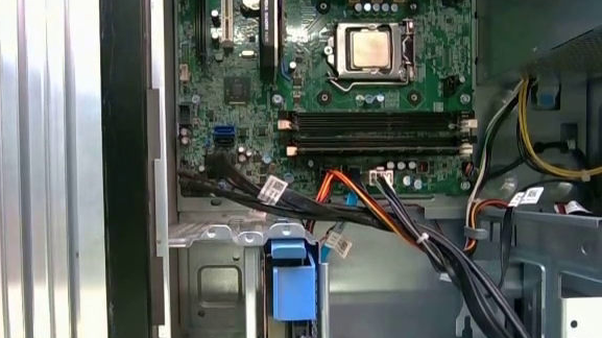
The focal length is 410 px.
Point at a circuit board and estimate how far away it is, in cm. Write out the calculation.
Pixel: (237, 109)
Opposite edges: (178, 71), (472, 71)
Apparent span = 472 - 178 = 294 px
Actual span ≈ 24.3 cm
Depth = focal length × actual span / apparent span = 410 × 24.3 / 294 = 33.9 cm
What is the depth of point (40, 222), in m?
0.352
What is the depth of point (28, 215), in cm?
35.2
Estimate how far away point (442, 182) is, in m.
0.346
